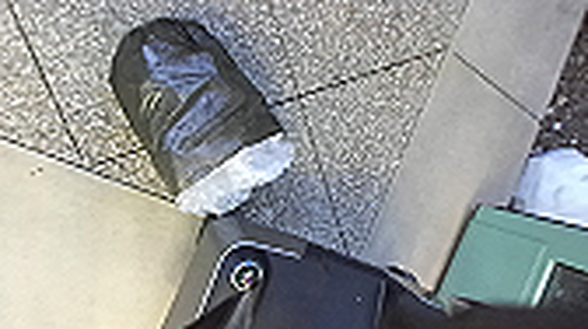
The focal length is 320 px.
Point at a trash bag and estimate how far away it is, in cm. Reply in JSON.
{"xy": [204, 124], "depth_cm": 60.1}
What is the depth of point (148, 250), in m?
0.78
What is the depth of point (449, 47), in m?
1.06
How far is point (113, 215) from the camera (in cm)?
74.6
